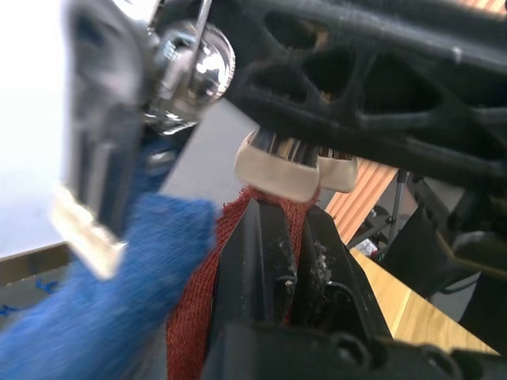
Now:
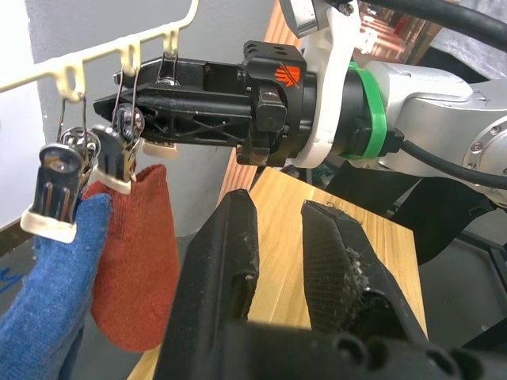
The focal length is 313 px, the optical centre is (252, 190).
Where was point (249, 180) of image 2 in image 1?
hidden
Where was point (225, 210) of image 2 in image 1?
on the gripper
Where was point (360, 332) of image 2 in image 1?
on the gripper
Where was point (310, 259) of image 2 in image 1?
on the gripper
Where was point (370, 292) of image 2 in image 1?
on the gripper
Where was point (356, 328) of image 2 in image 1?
on the gripper
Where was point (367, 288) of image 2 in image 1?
on the gripper
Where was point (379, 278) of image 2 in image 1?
on the gripper
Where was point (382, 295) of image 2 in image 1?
on the gripper
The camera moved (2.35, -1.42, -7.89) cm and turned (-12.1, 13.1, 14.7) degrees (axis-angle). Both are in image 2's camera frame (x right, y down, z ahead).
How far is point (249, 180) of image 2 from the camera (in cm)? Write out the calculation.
In image 1: hidden, so can't triangulate
Estimated depth: about 53.3 cm
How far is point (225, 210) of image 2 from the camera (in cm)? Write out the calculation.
In image 1: it moves with the camera, so can't triangulate
Estimated depth: about 8.1 cm
